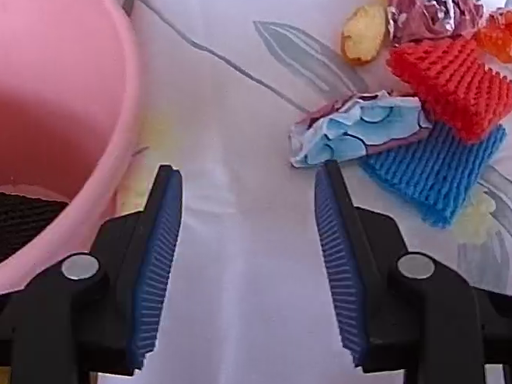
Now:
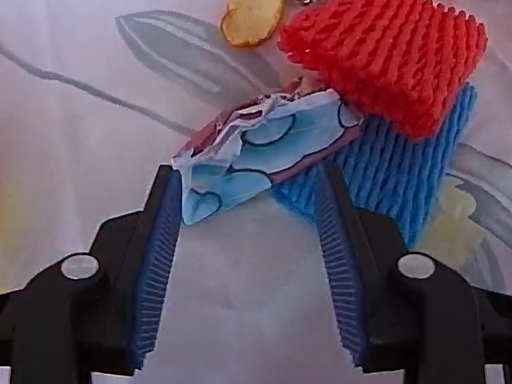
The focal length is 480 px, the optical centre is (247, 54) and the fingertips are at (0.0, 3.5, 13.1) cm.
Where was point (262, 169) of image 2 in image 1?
[364, 139]
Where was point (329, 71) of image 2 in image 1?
[417, 85]
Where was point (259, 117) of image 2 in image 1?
[370, 102]
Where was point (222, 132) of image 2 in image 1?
[344, 107]
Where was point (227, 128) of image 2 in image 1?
[348, 104]
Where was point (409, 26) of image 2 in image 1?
[470, 74]
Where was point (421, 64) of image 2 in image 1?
[476, 97]
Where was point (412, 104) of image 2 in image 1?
[470, 116]
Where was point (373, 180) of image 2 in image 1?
[431, 169]
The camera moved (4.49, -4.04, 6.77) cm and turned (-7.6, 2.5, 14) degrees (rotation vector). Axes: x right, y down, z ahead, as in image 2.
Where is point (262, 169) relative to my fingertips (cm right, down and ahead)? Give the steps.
Same point in image 1: (364, 139)
Lens distortion: small
With the camera's turn undone = (364, 139) rotated by (7.6, -2.5, -14) degrees = (350, 47)
Parallax in y = 47 - 169 = -122 px
Pixels from centre = 47 - 54 = -7 px
Depth = (focal length * move down - pixels from centre * move ahead) / parallax = (480 * (-4.04) - (-7) * 6.77) / (-122) = (-1939.2 - (-47.39)) / (-122) = -1891.81 / (-122) = 15.5 cm
Right of the camera = (x - centre x) * depth / focal length = (262 - 247) * 15.5 / 480 = 0.5 cm
Down from the camera = (y - centre y) * depth / focal length = (169 - 54) * 15.5 / 480 = 3.7 cm
Offset = (right, down, depth) - fingertips = (0.5, 3.7, 15.5) - (0.0, 3.5, 13.1) = (0.5, 0.2, 2.4) cm
Between the fingers? no
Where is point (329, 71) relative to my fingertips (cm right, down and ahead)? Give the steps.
Same point in image 1: (417, 85)
Lens distortion: small
With the camera's turn undone = (417, 85) rotated by (7.6, -2.5, -14) degrees = (390, -17)
Parallax in y = -17 - 71 = -88 px
Pixels from centre = -17 - 54 = -71 px
Depth = (focal length * move down - pixels from centre * move ahead) / parallax = (480 * (-4.04) - (-71) * 6.77) / (-88) = (-1939.2 - (-480.67)) / (-88) = -1458.53 / (-88) = 16.6 cm
Right of the camera = (x - centre x) * depth / focal length = (329 - 247) * 16.6 / 480 = 2.8 cm
Down from the camera = (y - centre y) * depth / focal length = (71 - 54) * 16.6 / 480 = 0.6 cm
Offset = (right, down, depth) - fingertips = (2.8, 0.6, 16.6) - (0.0, 3.5, 13.1) = (2.8, -2.9, 3.5) cm
Between the fingers? no
